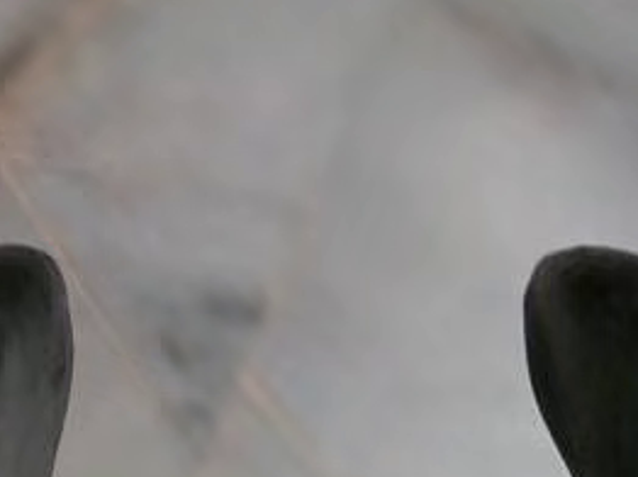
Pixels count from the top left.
Q: Depth reading at the point at (232, 234)?
A) 678 millimetres
B) 424 millimetres
C) 1082 millimetres
A: A
Q: I'd like the distance from the camera to the point at (96, 79).
A) 709 millimetres
B) 1275 millimetres
C) 4117 millimetres
D) 2291 millimetres
A: A
Q: what depth is the point at (154, 351) at
A) 656 millimetres
B) 1179 millimetres
C) 365 millimetres
A: A
Q: I'd like to know the distance between the point at (122, 376) and the point at (437, 288).
A) 102 millimetres
B) 466 millimetres
C) 218 millimetres
A: C
Q: Please determine how far apart the point at (154, 351) and the point at (96, 79) are.
A) 209 millimetres
B) 891 millimetres
C) 432 millimetres
A: A
Q: From where this photo was taken, how far away is the point at (437, 288)?
A) 2797 millimetres
B) 5696 millimetres
C) 1374 millimetres
D) 675 millimetres
A: D
Q: Is the point at (69, 156) in excess of 300 millimetres from the lens?
A) Yes
B) No
A: A
